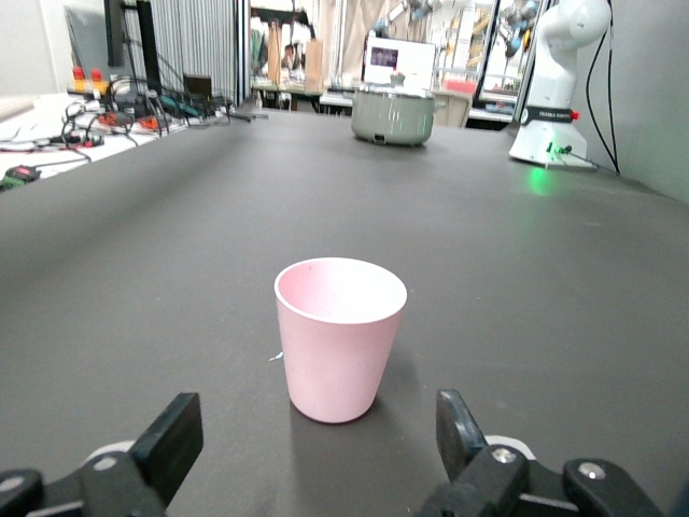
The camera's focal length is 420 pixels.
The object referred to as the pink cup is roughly 101 mm long.
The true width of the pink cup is 64 mm.
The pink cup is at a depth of 281 mm.
